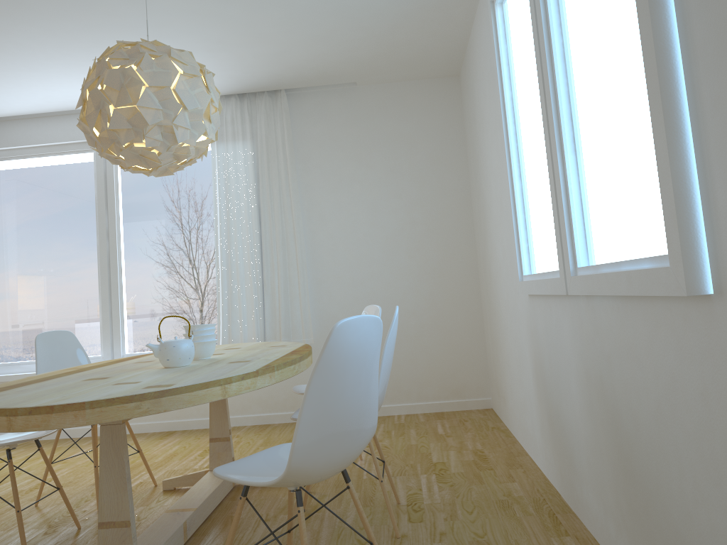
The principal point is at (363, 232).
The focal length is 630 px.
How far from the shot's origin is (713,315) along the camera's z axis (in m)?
1.29

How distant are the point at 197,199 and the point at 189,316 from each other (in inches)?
39.1

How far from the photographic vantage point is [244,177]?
514cm

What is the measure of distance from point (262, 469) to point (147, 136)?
4.92 feet

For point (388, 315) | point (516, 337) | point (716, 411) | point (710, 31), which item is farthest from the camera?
point (388, 315)

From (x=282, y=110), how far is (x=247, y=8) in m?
1.52

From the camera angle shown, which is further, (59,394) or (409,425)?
(409,425)

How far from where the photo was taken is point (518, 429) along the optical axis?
379 cm

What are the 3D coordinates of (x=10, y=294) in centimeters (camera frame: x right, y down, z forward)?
(-301, 53, 536)

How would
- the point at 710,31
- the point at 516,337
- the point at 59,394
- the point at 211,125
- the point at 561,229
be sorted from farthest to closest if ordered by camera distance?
the point at 516,337
the point at 211,125
the point at 561,229
the point at 59,394
the point at 710,31

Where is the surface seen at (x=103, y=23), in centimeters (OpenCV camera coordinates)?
(-156, -126, 377)

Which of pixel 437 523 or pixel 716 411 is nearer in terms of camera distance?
pixel 716 411

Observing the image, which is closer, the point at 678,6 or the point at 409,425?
the point at 678,6

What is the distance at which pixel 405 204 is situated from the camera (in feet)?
16.8

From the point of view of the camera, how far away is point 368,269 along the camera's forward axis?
5100 millimetres

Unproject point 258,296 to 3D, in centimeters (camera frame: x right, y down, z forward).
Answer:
(-84, 51, 501)

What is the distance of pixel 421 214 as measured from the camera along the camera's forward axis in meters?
5.12

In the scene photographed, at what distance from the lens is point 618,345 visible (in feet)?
6.18

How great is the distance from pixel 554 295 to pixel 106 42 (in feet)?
10.5

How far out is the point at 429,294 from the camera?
5052 millimetres

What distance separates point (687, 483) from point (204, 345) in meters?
2.01

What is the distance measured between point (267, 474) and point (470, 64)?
11.3 ft

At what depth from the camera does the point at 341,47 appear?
4414 mm
